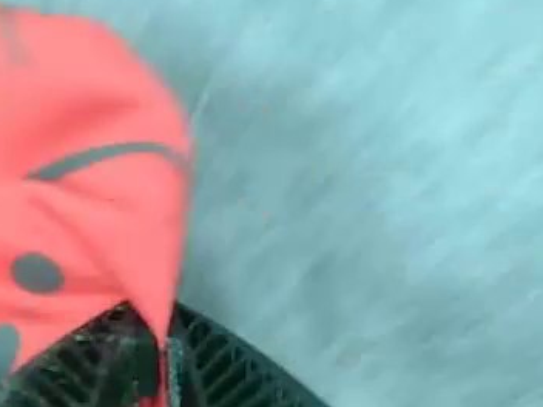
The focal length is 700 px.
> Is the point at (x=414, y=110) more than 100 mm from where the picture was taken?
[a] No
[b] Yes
[b]
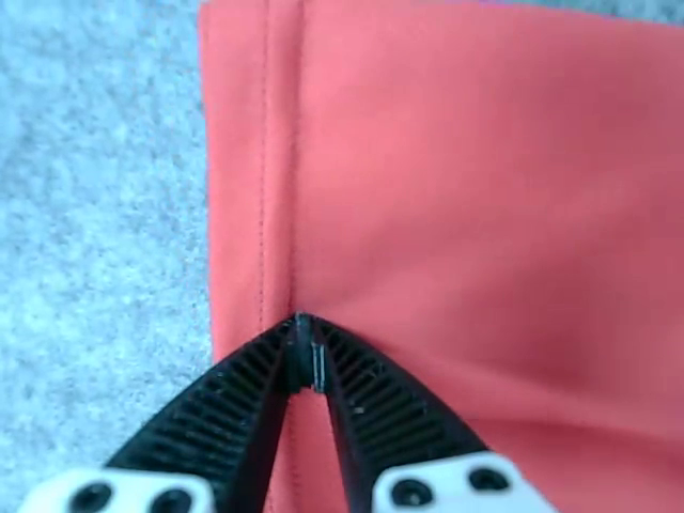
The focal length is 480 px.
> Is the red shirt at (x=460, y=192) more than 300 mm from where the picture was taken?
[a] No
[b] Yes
[a]
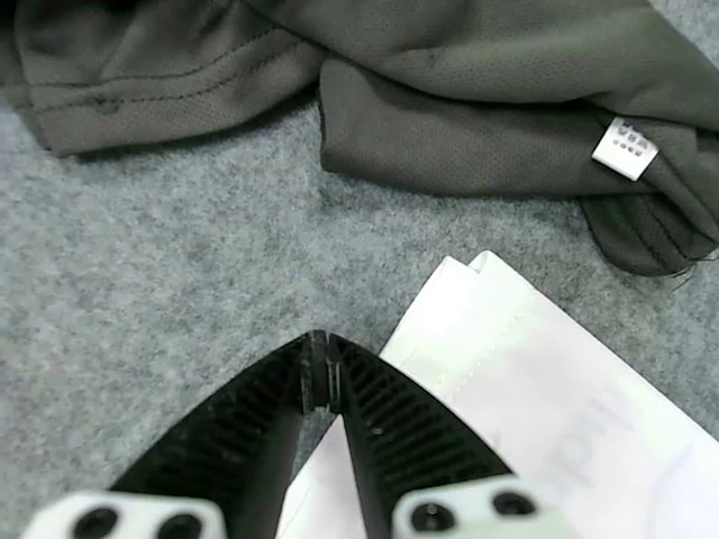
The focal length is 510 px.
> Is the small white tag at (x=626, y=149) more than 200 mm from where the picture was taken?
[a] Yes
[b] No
[b]
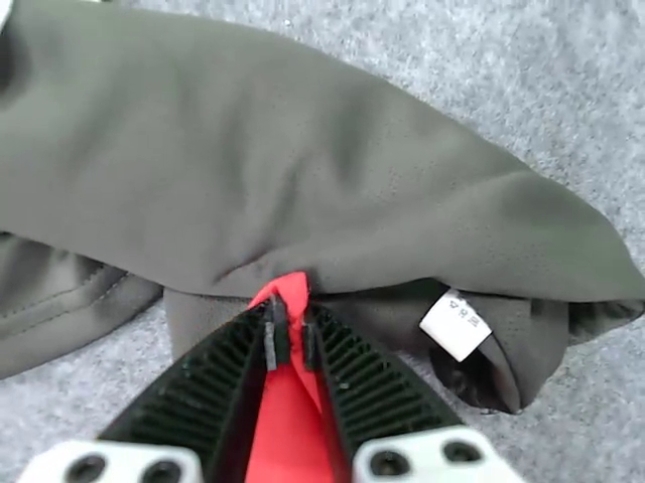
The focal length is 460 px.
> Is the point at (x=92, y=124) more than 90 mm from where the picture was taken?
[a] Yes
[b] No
[a]
